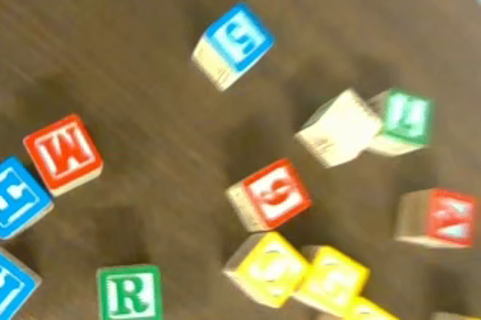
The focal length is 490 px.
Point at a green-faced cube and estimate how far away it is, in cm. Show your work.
Position in the image: (129, 284)
Edge pixels: (98, 300), (160, 295)
Apparent size = sqrt((160 - 98)^2 + (300 - 295)^2) = 62 px
True size: about 3.1 cm
Depth = focal length * true size / apparent size = 490 * 3.1 / 62 = 24.5 cm
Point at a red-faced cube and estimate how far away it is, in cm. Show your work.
Position in the image: (61, 147)
Edge pixels: (49, 126), (80, 183)
Apparent size = sqrt((80 - 49)^2 + (183 - 126)^2) = 65 px
True size: about 3.3 cm
Depth = focal length * true size / apparent size = 490 * 3.3 / 65 = 24.9 cm
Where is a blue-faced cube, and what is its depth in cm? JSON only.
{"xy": [11, 200], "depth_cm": 23.9}
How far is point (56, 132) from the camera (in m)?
0.25
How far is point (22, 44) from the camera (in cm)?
27.8
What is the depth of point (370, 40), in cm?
33.0
